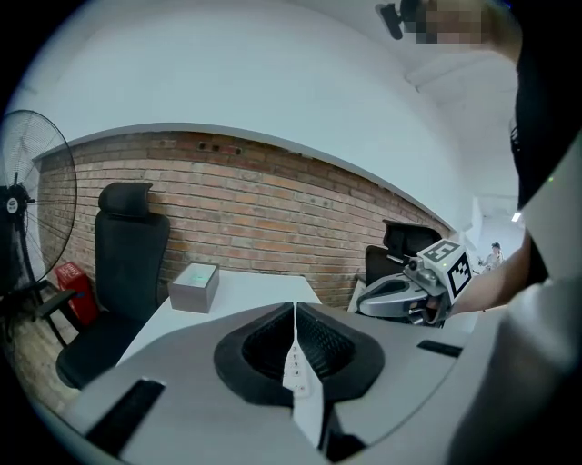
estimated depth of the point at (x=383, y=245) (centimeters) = 101
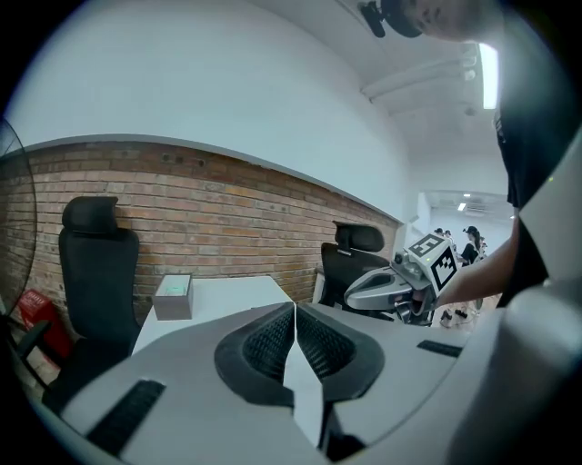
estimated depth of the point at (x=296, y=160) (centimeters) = 79
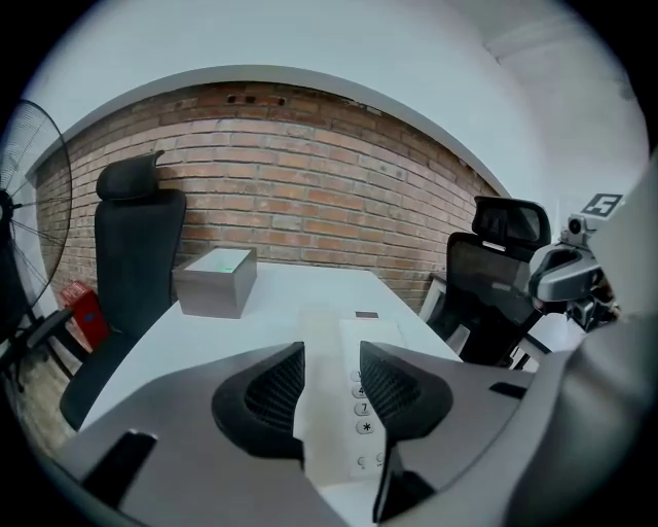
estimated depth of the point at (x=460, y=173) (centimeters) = 67
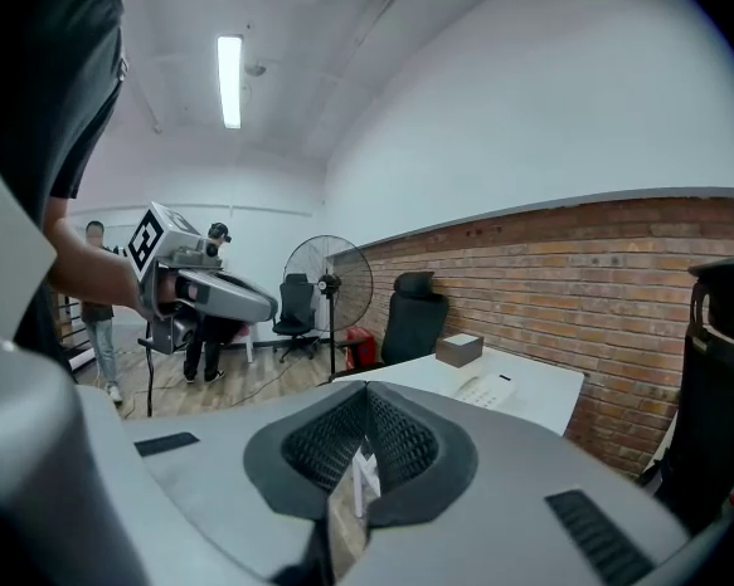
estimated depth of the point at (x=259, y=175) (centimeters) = 256
